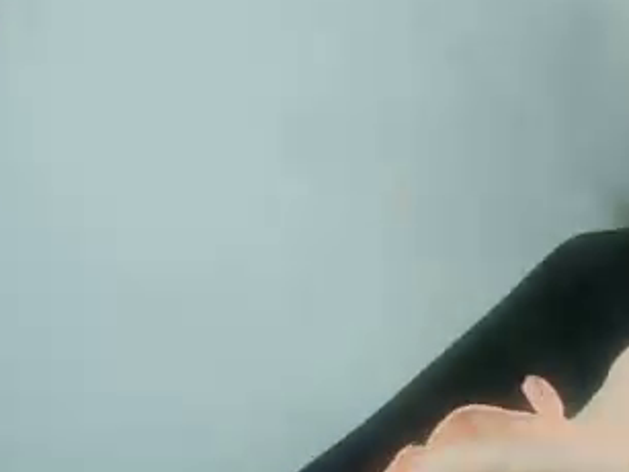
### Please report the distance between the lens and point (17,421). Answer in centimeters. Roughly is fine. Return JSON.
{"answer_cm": 56}

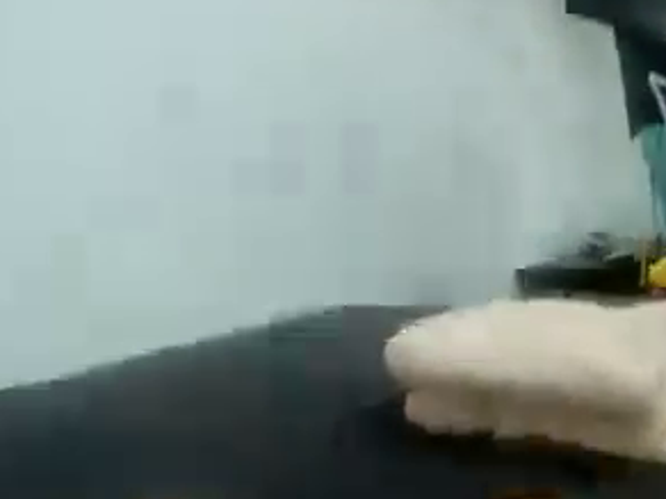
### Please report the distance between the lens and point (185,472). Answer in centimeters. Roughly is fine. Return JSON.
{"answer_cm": 25}

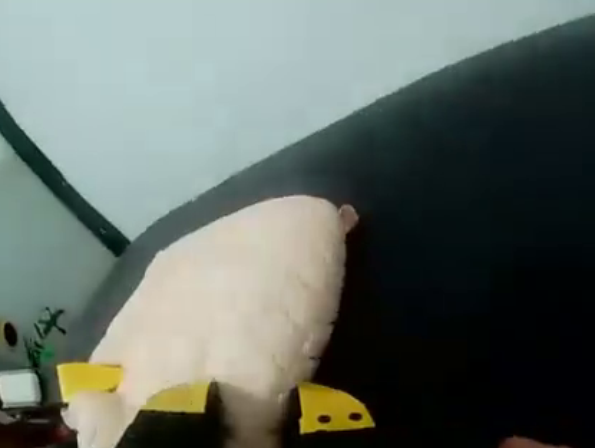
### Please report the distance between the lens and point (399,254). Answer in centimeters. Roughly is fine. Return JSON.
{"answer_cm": 16}

